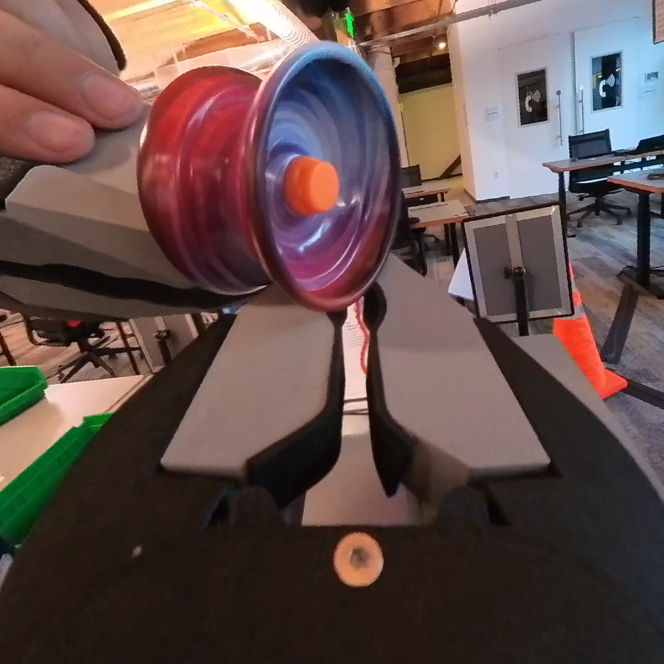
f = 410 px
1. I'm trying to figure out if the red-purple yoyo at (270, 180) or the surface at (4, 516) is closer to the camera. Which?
The red-purple yoyo at (270, 180)
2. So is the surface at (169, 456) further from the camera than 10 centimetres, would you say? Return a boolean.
False
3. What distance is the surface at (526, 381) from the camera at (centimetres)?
7.9 centimetres
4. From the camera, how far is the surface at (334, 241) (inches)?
3.9 inches
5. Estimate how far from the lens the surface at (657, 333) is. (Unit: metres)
2.272 metres
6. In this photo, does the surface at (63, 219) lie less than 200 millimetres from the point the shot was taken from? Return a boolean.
True
